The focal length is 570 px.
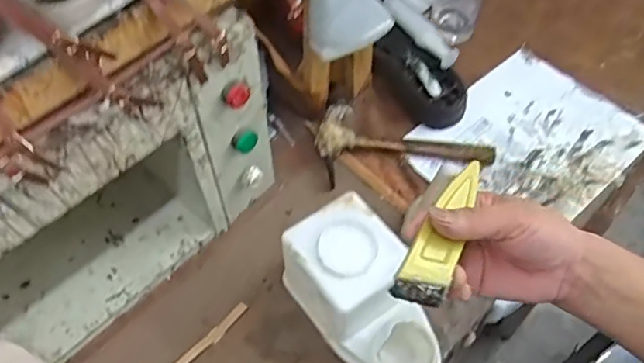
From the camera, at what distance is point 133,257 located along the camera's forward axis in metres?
0.706

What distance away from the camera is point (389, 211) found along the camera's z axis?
0.756 meters

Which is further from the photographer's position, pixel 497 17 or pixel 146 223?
pixel 497 17

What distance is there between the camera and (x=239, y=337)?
0.641 meters

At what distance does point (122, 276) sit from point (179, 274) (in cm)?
6.7

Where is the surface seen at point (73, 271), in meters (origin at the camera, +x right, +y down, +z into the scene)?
(-0.306, 0.110, 0.698)

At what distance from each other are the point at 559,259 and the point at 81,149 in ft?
1.244

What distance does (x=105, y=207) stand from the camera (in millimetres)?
755

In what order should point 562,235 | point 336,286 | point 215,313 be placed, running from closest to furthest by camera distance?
point 562,235
point 336,286
point 215,313

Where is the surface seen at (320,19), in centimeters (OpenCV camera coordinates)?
(-0.2, -18.4, 64.8)

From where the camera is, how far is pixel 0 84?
1.366ft

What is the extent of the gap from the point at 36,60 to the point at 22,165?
0.080 meters

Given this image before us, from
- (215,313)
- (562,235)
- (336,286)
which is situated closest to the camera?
(562,235)

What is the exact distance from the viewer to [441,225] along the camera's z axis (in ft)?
1.230

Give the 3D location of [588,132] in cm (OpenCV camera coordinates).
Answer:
(37.3, -6.9, 80.4)

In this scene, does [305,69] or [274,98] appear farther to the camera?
[274,98]

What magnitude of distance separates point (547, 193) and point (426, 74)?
0.753 ft

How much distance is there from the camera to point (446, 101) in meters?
0.801

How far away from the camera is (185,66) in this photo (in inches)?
19.95

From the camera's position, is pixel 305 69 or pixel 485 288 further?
pixel 305 69

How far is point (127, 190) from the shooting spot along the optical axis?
76.5cm

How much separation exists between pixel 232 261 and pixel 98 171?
0.834 feet

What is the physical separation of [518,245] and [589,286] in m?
0.065
